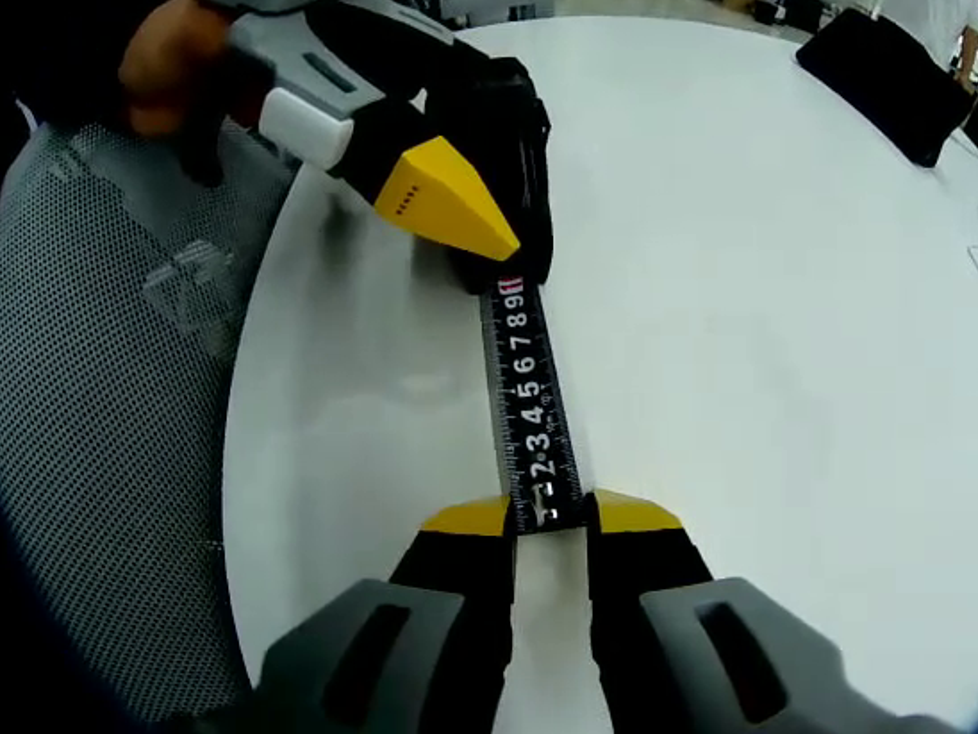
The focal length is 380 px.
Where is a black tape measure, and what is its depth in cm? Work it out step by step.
Location: (530, 424)
Endpoints: (492, 412), (559, 398)
Apparent span = √((559 - 492)² + (412 - 398)²) = 68 px
Physical span ≈ 2.4 cm
Distance from the camera = focal length × physical span / apparent span = 380 × 2.4 / 68 = 13.4 cm
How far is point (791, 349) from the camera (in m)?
0.147
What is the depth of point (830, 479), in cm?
11.5
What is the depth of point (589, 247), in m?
0.180
